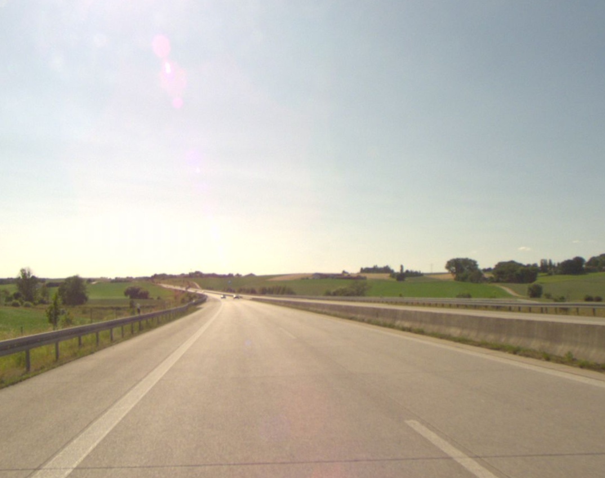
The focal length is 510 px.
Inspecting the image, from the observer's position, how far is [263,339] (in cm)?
1857

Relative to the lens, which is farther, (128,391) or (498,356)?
(498,356)

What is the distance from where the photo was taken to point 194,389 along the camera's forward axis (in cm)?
880

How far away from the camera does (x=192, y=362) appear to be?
1240 centimetres

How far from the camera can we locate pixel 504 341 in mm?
13511

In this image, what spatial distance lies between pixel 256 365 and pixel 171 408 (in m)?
4.52

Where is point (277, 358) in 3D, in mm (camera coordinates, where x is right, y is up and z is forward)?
(-725, -3099, 12995)

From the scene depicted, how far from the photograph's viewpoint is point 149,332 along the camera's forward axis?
23.2 meters

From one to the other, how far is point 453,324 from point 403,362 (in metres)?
5.27

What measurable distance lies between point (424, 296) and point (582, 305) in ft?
92.3

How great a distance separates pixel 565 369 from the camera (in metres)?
10.5

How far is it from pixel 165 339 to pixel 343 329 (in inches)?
312

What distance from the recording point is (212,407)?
7.25m

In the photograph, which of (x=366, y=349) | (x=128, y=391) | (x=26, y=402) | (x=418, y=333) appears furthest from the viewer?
(x=418, y=333)

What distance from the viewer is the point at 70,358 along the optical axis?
1358cm

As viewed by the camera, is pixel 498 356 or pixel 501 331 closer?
pixel 498 356

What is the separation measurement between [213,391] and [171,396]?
0.80m

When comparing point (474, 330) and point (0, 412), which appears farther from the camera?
point (474, 330)

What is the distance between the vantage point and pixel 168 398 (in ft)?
26.2

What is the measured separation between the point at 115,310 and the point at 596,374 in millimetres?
25489

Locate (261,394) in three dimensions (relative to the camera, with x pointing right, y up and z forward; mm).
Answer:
(-719, -2584, 8251)

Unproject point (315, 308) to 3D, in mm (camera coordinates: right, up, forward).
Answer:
(833, -5991, 43806)

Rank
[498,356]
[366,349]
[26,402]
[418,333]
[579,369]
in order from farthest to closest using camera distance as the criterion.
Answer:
[418,333] > [366,349] > [498,356] > [579,369] > [26,402]
